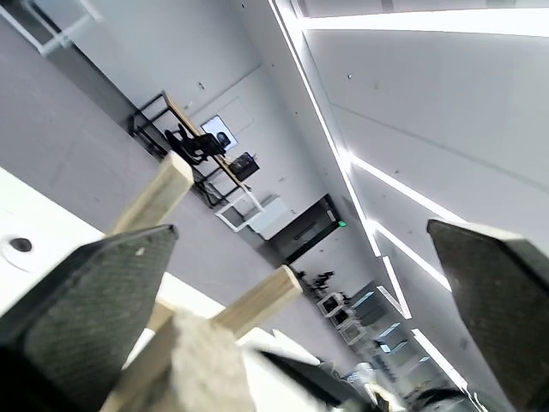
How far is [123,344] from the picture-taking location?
0.199 ft

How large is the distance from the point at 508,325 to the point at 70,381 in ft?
0.29

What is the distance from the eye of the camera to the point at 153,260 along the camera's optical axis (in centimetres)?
7.2

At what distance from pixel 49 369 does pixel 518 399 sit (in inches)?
3.66

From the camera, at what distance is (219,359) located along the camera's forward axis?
0.08m

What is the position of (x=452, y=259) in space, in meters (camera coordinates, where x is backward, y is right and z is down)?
(-0.081, 0.053, 0.013)

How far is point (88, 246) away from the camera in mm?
55

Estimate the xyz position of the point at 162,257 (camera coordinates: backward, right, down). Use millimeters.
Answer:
(-78, -36, 11)

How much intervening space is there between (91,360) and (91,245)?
0.02m

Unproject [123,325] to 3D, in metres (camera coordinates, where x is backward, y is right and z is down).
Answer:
(-0.060, -0.037, 0.025)

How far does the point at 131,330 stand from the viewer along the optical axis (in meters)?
0.06

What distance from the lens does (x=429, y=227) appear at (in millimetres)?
95

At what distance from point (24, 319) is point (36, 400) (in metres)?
0.01

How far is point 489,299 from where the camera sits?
0.06 meters

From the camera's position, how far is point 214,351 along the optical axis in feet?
0.27

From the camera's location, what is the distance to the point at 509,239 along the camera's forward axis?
6.2cm

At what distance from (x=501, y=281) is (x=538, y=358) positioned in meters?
0.02
